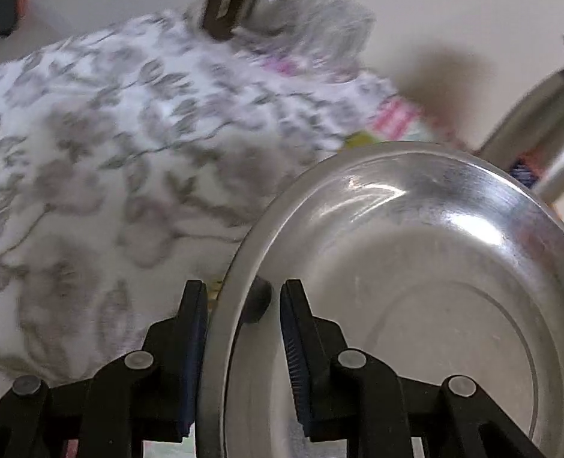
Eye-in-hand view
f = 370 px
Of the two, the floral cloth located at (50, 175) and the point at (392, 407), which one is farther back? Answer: the floral cloth located at (50, 175)
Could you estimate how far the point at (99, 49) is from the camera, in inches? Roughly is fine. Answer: 14 inches
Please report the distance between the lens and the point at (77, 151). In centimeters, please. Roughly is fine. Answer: 27 centimeters
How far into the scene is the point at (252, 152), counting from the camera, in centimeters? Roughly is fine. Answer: 35 centimeters
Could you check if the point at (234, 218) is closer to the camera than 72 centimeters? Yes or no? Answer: yes
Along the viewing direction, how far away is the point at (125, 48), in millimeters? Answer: 378 millimeters
